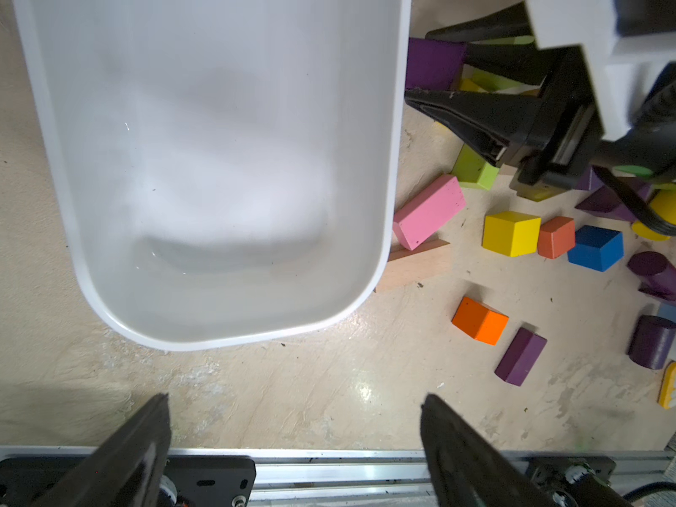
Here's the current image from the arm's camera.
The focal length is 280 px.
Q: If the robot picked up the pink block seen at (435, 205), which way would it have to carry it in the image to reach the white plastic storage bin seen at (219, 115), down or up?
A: up
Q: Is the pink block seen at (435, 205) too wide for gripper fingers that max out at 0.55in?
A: Yes.
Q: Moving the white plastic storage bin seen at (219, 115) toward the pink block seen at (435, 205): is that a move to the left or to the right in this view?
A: right
